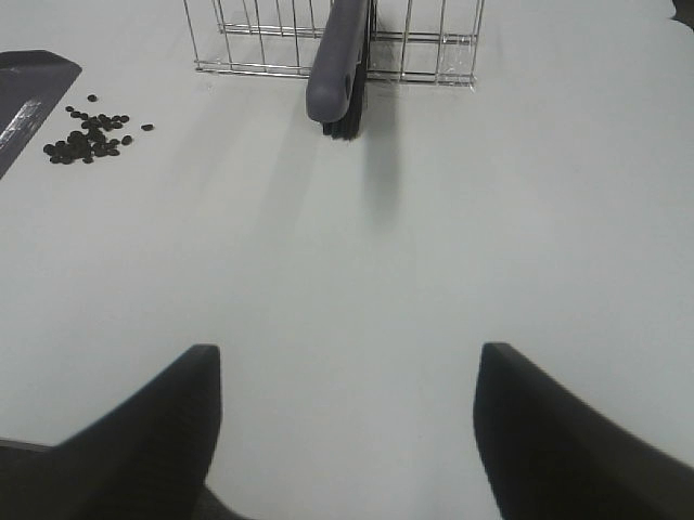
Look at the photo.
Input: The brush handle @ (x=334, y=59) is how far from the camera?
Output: Around 358 mm
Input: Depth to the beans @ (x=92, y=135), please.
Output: Around 525 mm
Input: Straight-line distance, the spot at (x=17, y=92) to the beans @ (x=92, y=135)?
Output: Around 120 mm
